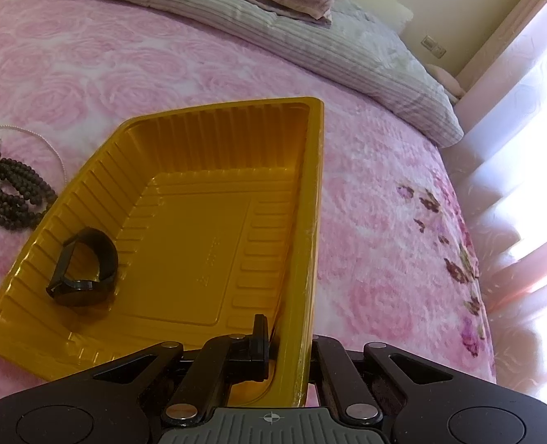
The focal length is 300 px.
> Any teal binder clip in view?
No
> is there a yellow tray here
Yes
